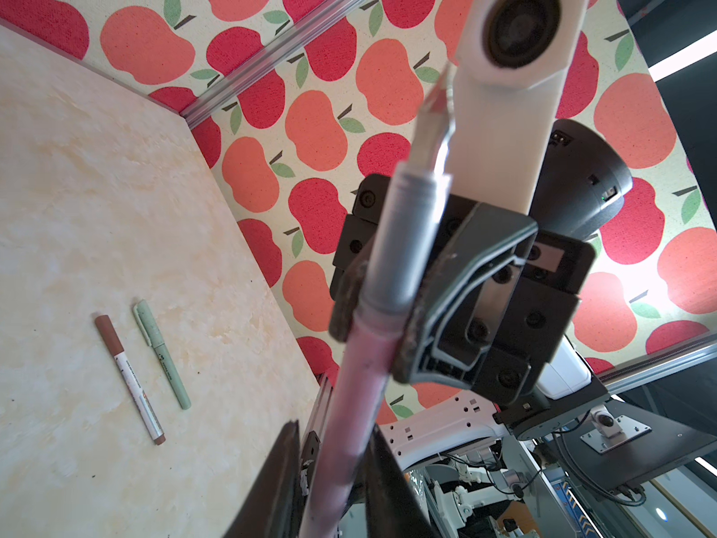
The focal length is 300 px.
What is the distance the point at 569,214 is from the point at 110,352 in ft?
1.360

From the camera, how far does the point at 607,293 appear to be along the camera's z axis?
753 millimetres

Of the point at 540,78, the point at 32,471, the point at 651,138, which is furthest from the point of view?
the point at 651,138

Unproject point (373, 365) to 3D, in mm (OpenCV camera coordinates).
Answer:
(3, 19, 64)

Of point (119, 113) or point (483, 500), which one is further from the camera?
point (483, 500)

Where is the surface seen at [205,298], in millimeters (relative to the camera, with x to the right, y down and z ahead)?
(-258, 46, 482)

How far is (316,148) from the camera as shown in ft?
2.444

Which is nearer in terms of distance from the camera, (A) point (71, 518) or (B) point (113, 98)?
(A) point (71, 518)

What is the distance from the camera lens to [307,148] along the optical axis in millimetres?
746

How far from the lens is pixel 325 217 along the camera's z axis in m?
0.768

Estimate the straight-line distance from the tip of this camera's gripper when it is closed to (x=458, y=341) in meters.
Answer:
0.055

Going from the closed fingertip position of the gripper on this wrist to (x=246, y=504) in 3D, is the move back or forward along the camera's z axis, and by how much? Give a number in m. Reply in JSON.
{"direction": "back", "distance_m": 0.032}

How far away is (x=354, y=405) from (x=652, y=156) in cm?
92.7

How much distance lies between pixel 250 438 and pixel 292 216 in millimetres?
493

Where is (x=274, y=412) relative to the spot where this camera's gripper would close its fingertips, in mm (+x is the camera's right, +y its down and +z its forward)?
(-144, 190, 435)

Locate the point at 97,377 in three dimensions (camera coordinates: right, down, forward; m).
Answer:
(-0.259, 0.101, 0.276)

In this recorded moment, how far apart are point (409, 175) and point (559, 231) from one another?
0.172 metres

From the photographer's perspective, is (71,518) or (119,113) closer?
(71,518)

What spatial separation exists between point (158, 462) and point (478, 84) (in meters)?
0.405

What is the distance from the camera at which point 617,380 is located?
76.9 cm

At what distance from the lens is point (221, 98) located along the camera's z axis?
72.1cm

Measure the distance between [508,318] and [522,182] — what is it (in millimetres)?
51

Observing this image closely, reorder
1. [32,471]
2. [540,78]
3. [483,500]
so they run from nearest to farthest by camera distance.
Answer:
[540,78], [32,471], [483,500]

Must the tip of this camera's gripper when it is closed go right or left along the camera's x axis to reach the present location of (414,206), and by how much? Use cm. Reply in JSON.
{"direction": "right", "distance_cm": 1.9}

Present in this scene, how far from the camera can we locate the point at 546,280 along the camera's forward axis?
0.422 ft

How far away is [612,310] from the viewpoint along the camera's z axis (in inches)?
29.85

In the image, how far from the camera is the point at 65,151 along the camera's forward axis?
13.51 inches
